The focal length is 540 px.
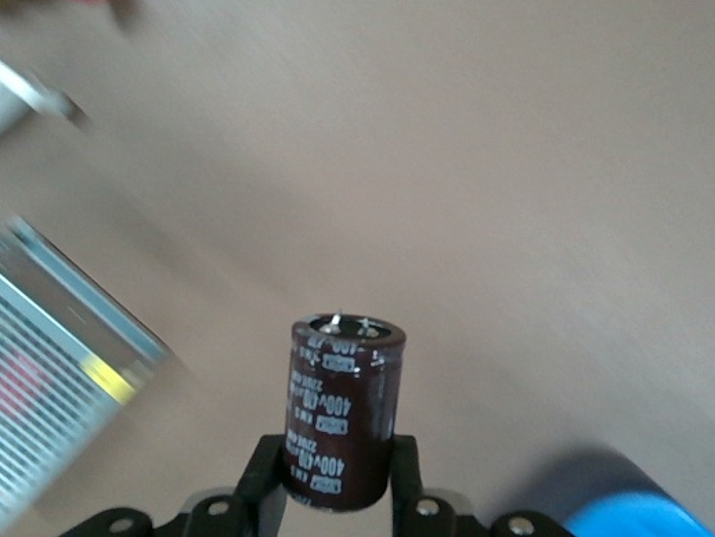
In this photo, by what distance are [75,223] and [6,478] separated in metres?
0.13

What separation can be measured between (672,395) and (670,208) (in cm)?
9.8

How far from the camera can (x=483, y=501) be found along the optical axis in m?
0.29

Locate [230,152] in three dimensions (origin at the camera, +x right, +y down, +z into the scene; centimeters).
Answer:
(-6.1, -5.6, 26.2)

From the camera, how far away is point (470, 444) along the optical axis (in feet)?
0.93

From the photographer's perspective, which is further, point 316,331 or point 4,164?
point 4,164

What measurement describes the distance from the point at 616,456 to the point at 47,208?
1.059 feet

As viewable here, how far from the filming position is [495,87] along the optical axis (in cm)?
25.0

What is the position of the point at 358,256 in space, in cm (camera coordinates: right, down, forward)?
(0.1, -0.6, 26.8)

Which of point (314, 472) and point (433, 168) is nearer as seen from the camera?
point (314, 472)

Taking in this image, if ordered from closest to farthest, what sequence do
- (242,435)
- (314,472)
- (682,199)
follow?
(314,472), (682,199), (242,435)

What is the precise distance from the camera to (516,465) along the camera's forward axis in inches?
11.24

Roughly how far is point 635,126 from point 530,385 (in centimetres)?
13.7

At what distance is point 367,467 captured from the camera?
0.449ft

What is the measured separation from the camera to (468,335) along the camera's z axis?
0.27 metres

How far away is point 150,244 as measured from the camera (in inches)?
10.70

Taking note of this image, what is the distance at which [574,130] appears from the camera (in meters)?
0.25
